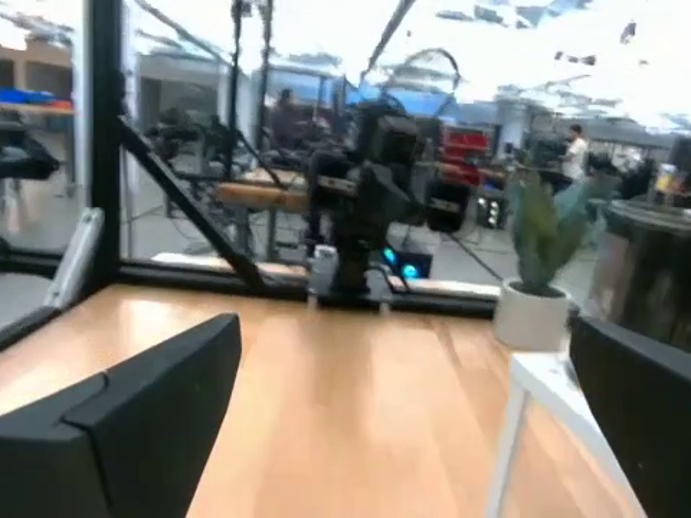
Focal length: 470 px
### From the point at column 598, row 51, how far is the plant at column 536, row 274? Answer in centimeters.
A straight line from the point at column 598, row 51 to the plant at column 536, row 274 would be 473.8 cm long.

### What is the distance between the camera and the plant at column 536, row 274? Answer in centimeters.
The plant at column 536, row 274 has a depth from the camera of 61.5 cm.

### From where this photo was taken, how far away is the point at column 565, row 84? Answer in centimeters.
Seen from the camera, the point at column 565, row 84 lies at a depth of 451.4 cm.

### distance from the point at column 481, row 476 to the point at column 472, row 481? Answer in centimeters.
The point at column 481, row 476 and the point at column 472, row 481 are 1.1 cm apart.

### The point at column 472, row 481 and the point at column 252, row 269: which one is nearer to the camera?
Of the point at column 472, row 481 and the point at column 252, row 269, nearest the camera position is the point at column 472, row 481.

